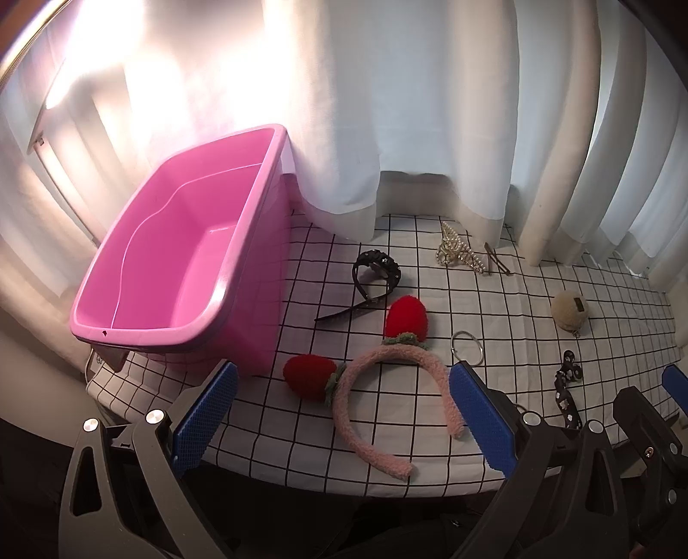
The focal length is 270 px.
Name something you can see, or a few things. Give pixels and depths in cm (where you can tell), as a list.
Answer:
- checked cloth [515, 301]: 35.1 cm
- black watch [376, 268]: 38.2 cm
- pink bin [181, 258]: 41.8 cm
- white curtain [387, 108]: 32.2 cm
- fluffy beige pom-pom [570, 309]
- pink strawberry headband [387, 413]: 29.3 cm

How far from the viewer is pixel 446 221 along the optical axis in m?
0.457

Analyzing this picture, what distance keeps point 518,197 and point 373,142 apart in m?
0.284

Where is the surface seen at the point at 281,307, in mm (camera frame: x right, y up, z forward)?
(-92, -27, 388)

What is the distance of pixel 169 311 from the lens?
376 millimetres

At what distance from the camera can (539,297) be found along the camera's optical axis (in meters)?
0.349

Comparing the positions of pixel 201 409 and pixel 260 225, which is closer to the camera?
pixel 201 409

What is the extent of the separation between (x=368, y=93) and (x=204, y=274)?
1.288 ft

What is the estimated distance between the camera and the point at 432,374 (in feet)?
0.994

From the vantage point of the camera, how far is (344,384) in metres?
0.288

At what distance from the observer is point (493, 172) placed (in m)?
0.292

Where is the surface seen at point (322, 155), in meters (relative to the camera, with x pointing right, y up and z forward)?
(-0.026, 0.173, 0.310)

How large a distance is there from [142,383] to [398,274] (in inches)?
17.83

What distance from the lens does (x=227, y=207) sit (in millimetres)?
456

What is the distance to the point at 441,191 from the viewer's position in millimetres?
420

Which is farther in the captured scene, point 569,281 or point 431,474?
point 569,281

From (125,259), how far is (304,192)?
0.982 feet

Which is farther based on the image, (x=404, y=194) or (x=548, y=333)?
(x=404, y=194)
